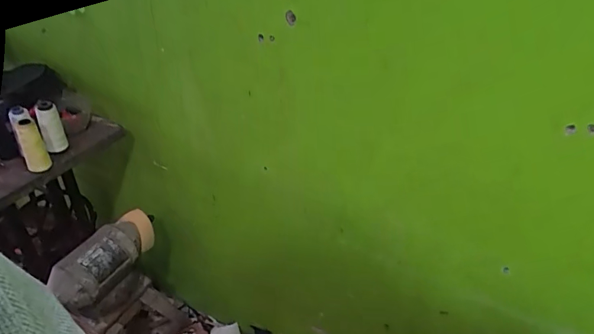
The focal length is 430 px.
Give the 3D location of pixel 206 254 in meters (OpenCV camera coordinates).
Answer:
(-0.274, 0.265, 1.308)

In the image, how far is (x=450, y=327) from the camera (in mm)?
942

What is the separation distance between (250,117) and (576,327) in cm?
76.5

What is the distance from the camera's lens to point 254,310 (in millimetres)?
1347

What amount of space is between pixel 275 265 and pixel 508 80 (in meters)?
0.832

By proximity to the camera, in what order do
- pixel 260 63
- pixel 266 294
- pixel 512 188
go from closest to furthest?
pixel 512 188
pixel 260 63
pixel 266 294

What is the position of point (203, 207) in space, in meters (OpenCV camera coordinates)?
(-0.268, 0.116, 1.229)

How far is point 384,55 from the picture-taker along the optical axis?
647 mm

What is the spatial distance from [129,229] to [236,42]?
61.1 centimetres

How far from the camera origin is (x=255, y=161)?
1072mm

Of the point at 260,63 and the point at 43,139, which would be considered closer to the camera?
the point at 260,63

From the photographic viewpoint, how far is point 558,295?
746 mm

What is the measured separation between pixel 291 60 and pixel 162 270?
0.966 m

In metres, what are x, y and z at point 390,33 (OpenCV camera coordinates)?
(0.125, -0.177, 0.573)

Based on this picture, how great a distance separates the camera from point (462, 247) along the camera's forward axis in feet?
2.679

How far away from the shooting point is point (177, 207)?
1268mm

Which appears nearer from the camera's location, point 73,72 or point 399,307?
point 399,307

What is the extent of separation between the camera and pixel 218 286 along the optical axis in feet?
4.470

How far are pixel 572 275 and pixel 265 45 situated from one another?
2.190ft

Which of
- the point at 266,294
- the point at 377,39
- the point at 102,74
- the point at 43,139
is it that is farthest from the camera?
the point at 266,294

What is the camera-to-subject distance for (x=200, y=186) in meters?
1.200

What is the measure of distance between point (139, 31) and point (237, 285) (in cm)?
77.2
